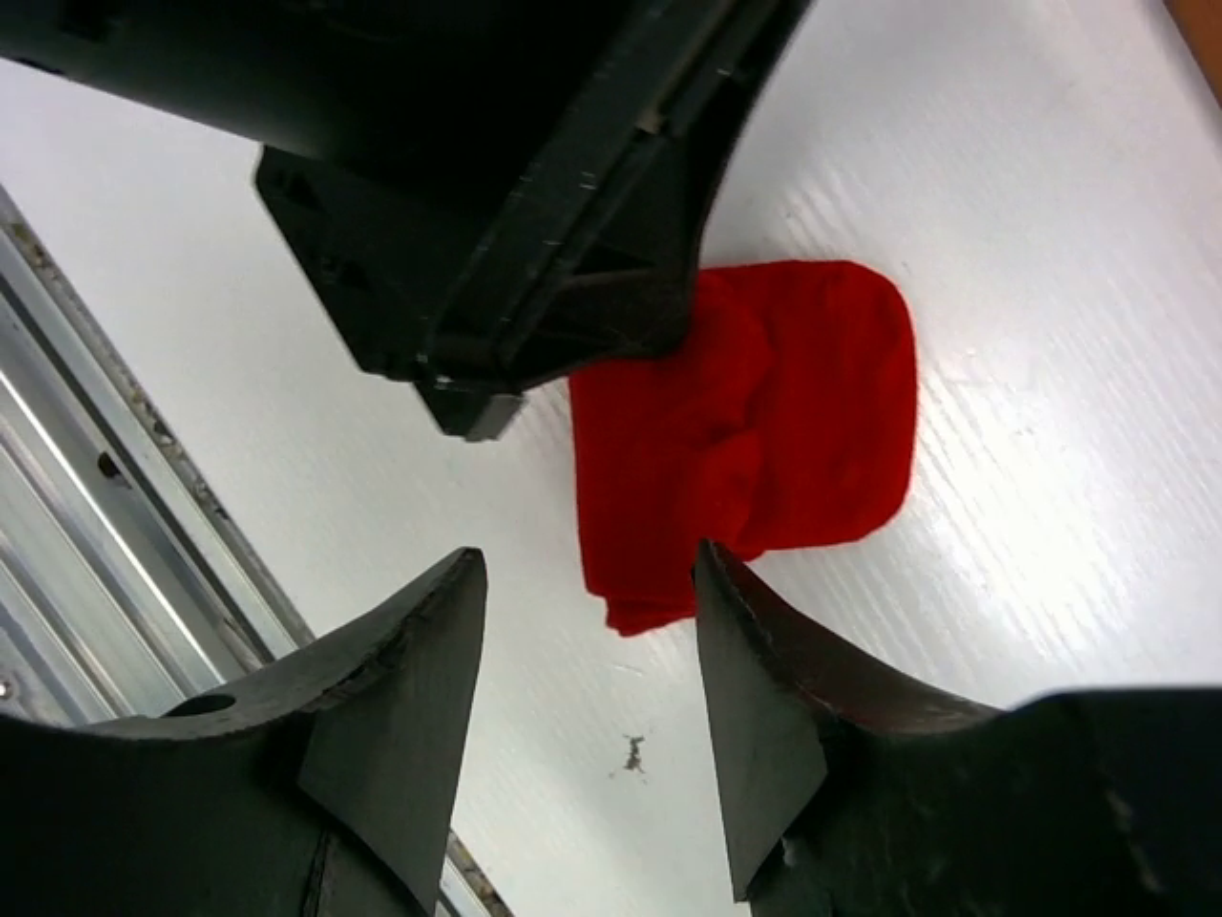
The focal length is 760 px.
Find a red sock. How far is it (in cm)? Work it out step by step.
Position in the image: (757, 440)
Endpoints: (577, 497), (912, 345)
Span in pixels = sqrt((912 - 577)**2 + (497 - 345)**2) = 368 px
Real span ~ 9.2 cm
Distance from the camera = focal length * real span / span in pixels = 760 * 9.2 / 368 = 19.0 cm
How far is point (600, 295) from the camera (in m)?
0.15
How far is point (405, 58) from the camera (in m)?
0.07
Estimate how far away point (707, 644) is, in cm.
13.5
